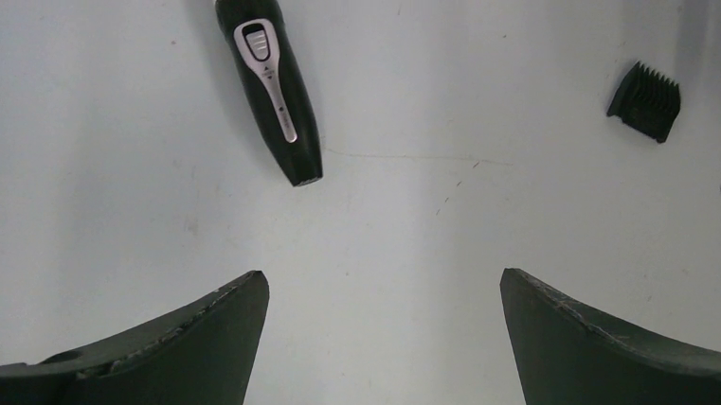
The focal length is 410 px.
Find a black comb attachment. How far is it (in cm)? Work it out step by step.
Position in the image: (645, 104)
Opposite edges: (620, 86), (676, 116)
Size in the image = sqrt((676 - 620)^2 + (116 - 86)^2) = 64 px
Physical size ≈ 5.0 cm
Distance = focal length * physical size / size in the image = 410 * 5.0 / 64 = 32.0 cm
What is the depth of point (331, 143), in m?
0.29
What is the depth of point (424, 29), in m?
0.30
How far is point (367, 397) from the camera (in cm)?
29.2
